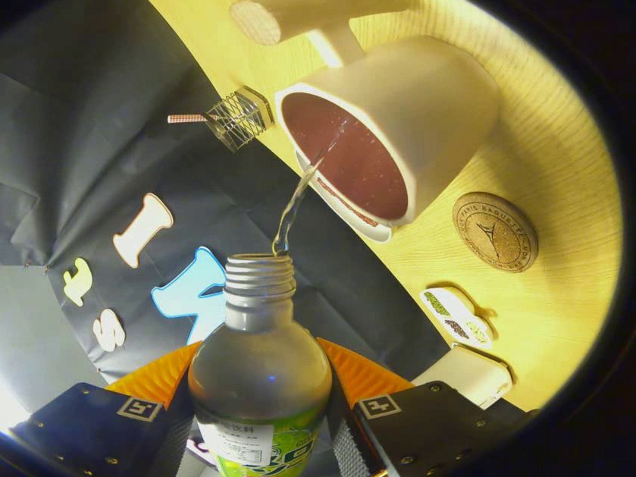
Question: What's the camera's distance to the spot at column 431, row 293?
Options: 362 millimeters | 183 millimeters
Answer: 362 millimeters

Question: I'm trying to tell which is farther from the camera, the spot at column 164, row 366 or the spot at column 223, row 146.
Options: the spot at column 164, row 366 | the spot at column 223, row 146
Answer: the spot at column 223, row 146

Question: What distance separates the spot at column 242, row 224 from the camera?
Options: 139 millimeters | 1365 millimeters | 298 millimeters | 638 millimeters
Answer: 638 millimeters

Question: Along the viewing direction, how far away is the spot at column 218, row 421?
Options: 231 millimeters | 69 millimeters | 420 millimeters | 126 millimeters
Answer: 69 millimeters

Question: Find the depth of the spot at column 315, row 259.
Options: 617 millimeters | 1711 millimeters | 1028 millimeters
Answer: 617 millimeters

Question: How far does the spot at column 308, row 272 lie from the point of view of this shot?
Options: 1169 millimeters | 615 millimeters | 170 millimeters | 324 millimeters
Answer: 615 millimeters

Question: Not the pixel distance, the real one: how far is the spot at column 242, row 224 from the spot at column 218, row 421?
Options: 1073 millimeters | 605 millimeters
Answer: 605 millimeters

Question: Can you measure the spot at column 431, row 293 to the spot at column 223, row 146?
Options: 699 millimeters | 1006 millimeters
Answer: 699 millimeters

